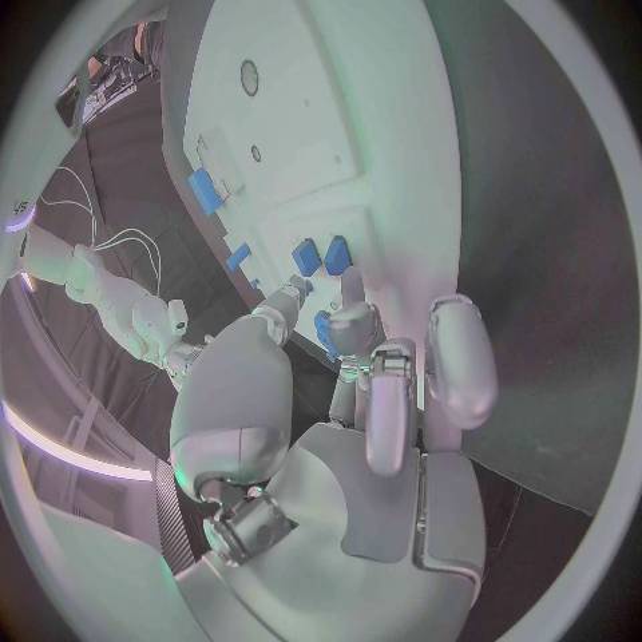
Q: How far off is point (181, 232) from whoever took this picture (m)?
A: approx. 0.894 m
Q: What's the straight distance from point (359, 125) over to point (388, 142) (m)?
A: approx. 0.018 m
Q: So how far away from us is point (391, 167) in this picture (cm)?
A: approx. 8.0 cm
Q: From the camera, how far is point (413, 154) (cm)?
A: approx. 6.8 cm
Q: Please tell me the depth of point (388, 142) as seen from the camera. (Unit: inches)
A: approx. 2.8 in
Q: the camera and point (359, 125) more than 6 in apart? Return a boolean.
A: false
